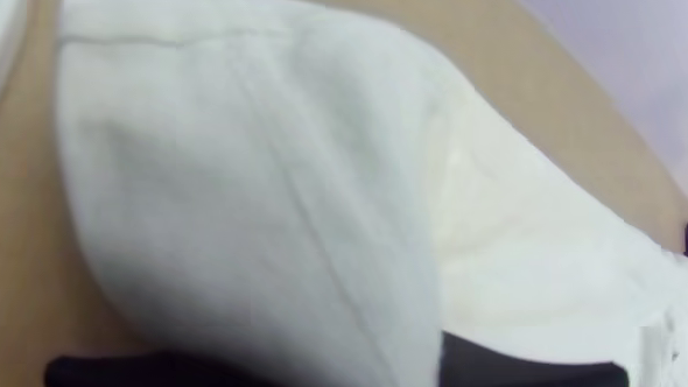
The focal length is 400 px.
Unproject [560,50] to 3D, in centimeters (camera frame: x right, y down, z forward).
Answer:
(19.4, -12.9, 30.8)

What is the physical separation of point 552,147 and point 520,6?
125 millimetres

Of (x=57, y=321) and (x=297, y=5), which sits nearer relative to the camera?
(x=57, y=321)

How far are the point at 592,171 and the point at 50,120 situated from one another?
351 mm

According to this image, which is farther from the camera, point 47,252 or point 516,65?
point 516,65

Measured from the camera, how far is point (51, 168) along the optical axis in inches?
3.59

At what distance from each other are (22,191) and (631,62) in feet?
2.193

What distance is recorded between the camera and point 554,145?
251mm

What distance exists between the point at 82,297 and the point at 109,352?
0.017m

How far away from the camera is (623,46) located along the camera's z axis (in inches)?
17.06

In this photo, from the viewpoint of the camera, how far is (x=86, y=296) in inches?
3.58

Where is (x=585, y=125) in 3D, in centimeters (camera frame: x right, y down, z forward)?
(21.1, -6.0, 30.2)

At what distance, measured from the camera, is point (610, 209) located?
0.294 metres

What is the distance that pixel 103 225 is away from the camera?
89 millimetres

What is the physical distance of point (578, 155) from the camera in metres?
0.276

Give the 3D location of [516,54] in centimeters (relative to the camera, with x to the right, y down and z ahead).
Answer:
(11.9, -9.7, 24.9)

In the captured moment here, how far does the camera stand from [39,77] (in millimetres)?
93

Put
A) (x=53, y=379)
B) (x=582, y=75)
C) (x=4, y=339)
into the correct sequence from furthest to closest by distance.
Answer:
1. (x=582, y=75)
2. (x=4, y=339)
3. (x=53, y=379)

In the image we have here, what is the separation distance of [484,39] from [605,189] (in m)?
0.185

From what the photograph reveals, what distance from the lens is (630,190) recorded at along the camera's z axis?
351mm

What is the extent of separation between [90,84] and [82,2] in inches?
1.32

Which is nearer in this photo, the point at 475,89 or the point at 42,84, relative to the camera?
the point at 42,84

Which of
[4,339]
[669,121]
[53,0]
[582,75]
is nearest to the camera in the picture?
[4,339]
